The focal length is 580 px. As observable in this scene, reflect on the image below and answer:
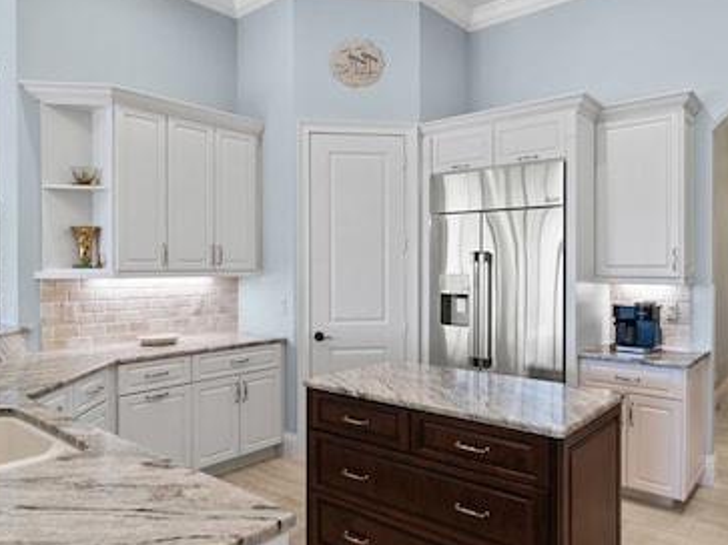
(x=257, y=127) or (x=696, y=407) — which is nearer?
(x=696, y=407)

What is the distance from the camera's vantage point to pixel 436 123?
427 centimetres

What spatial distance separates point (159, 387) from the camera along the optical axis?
12.2ft

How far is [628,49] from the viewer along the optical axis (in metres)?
3.99

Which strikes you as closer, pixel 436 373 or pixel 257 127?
pixel 436 373

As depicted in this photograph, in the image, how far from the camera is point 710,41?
3633 mm

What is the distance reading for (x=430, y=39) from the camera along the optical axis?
453cm

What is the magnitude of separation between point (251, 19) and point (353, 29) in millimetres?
891

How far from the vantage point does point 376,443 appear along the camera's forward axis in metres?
2.43

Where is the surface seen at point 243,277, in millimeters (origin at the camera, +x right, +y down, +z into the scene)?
(-939, 45, 4782)

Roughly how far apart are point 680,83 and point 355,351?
9.70 feet

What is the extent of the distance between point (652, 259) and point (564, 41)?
6.19ft

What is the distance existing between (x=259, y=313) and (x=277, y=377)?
0.56m

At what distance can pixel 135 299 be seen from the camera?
14.1 ft

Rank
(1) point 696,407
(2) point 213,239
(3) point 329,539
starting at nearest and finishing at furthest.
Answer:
(3) point 329,539 < (1) point 696,407 < (2) point 213,239

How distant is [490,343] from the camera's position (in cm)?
397

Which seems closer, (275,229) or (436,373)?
(436,373)

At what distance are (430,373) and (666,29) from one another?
2972 millimetres

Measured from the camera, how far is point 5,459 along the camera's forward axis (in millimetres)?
1939

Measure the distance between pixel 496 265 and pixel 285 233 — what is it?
5.25 feet

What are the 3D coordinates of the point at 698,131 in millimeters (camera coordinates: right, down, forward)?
(2200, -927, 3618)

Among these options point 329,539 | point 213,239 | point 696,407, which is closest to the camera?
point 329,539

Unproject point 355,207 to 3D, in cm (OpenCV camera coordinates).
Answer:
(-4, -49, 440)
